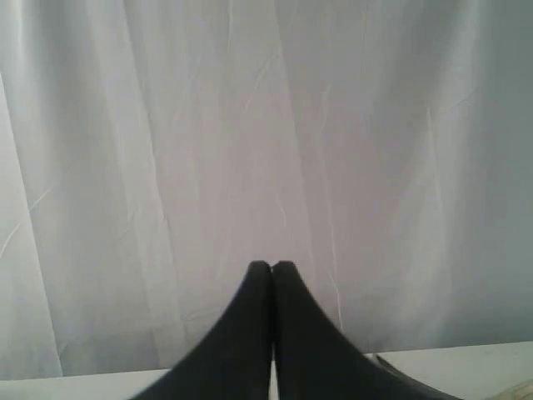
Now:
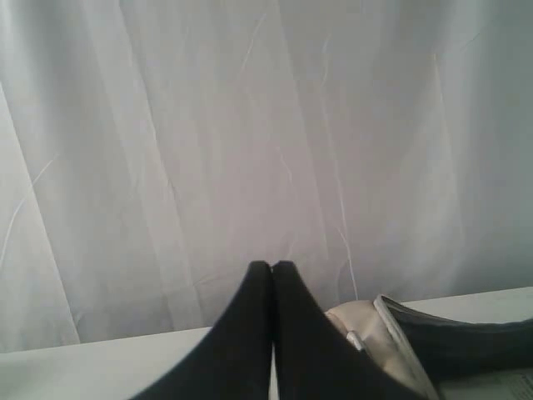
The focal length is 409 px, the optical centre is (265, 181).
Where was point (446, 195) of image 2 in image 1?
[437, 245]
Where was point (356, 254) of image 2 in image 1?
[345, 298]
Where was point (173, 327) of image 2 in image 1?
[158, 363]
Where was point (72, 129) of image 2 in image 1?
[73, 159]
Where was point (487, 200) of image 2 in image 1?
[476, 252]
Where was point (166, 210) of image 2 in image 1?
[159, 244]
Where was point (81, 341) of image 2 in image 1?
[63, 372]
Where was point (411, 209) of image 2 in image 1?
[402, 257]
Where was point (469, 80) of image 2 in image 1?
[461, 135]
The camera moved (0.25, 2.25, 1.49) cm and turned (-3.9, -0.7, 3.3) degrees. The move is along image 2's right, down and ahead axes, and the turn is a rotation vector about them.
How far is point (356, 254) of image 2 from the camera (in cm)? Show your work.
Same point in image 1: (345, 298)
Lens distortion: small
With the camera's turn undone = (345, 298) rotated by (3.9, 0.7, -3.3) degrees = (355, 264)
Parallax in y = 264 - 254 = 10 px
Pixels from centre = 264 - 181 = 83 px
Depth = (focal length * move down - pixels from centre * move ahead) / parallax = (409 * 2.25 - 83 * 1.49) / 10 = (920.25 - 123.67) / 10 = 796.58 / 10 = 79.7 cm
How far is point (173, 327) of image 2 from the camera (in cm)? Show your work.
Same point in image 1: (158, 363)
Lens distortion: small
With the camera's turn undone = (158, 363) rotated by (3.9, 0.7, -3.3) degrees = (176, 336)
Parallax in y = 336 - 327 = 9 px, too small to triangulate
Estimated depth ~ 82.8 cm
